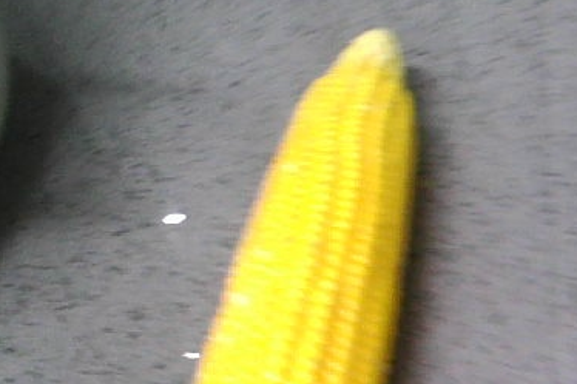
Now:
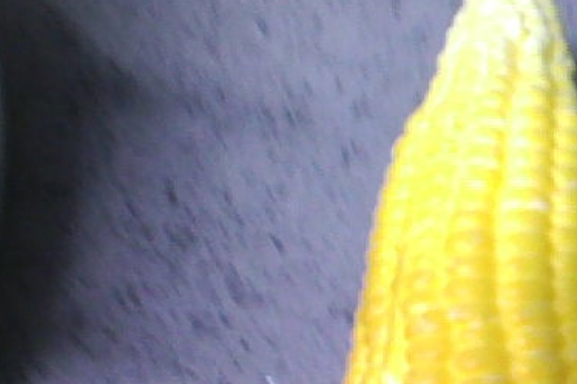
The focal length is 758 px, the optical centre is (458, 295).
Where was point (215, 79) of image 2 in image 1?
[145, 76]
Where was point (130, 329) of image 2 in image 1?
[83, 203]
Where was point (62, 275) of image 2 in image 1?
[38, 179]
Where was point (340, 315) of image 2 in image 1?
[219, 185]
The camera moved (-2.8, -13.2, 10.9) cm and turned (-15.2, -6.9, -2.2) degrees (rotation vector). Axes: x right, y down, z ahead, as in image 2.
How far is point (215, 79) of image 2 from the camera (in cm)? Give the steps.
Same point in image 1: (145, 76)
Lens distortion: small
Corrected for the turn = (145, 76) rotated by (15.2, 6.9, 2.2) degrees = (230, -162)
Shift in y = -162 - 79 = -241 px
Pixels from centre = -162 - 295 = -457 px
Depth = (focal length * move down - pixels from centre * move ahead) / shift = (758 * (-13.2) - (-457) * 10.9) / (-241) = (-10005.6 - (-4981.3)) / (-241) = -5024.3 / (-241) = 20.8 cm
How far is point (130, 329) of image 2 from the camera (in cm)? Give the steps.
Same point in image 1: (83, 203)
Lens distortion: small
Corrected for the turn = (83, 203) rotated by (15.2, 6.9, 2.2) degrees = (177, -16)
Shift in y = -16 - 329 = -345 px
Pixels from centre = -16 - 295 = -311 px
Depth = (focal length * move down - pixels from centre * move ahead) / shift = (758 * (-13.2) - (-311) * 10.9) / (-345) = (-10005.6 - (-3389.9)) / (-345) = -6615.7 / (-345) = 19.2 cm
